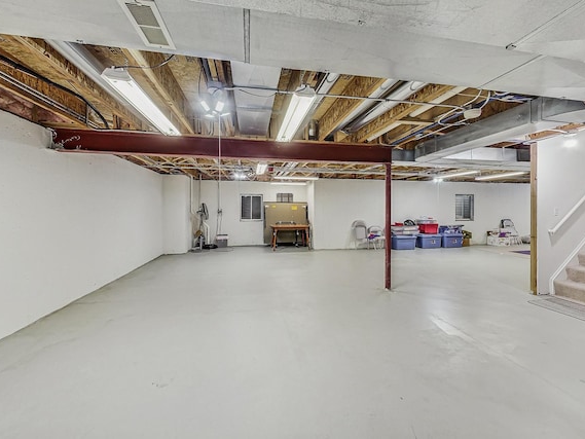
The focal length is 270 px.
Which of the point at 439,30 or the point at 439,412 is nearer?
the point at 439,30

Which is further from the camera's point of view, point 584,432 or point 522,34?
point 584,432

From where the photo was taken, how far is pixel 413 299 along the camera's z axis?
3897mm

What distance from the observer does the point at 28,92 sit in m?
2.51

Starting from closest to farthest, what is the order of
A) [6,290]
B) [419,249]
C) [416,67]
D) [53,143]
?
1. [416,67]
2. [6,290]
3. [53,143]
4. [419,249]

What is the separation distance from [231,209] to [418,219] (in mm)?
6479

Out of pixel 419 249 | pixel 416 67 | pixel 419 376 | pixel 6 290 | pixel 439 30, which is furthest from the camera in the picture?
pixel 419 249

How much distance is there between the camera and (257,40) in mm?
1286

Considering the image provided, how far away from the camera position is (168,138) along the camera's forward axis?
382 centimetres

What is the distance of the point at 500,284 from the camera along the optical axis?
464 centimetres

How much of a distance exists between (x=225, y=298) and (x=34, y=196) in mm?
2570

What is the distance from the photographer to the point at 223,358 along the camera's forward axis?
2.40m

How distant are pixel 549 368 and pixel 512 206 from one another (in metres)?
10.2

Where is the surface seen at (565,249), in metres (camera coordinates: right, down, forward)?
(4.16, 0.46, 4.03)

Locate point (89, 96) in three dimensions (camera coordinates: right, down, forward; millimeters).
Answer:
(-1971, -1202, 2727)

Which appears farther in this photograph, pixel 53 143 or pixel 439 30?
pixel 53 143

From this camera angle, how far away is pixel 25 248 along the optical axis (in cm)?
309

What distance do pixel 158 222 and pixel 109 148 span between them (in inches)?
168

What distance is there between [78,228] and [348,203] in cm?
703

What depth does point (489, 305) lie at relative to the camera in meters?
3.61

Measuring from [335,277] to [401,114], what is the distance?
330 centimetres

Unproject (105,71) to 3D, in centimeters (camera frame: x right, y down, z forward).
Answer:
(-122, -97, 183)

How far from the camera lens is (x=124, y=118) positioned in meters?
3.27
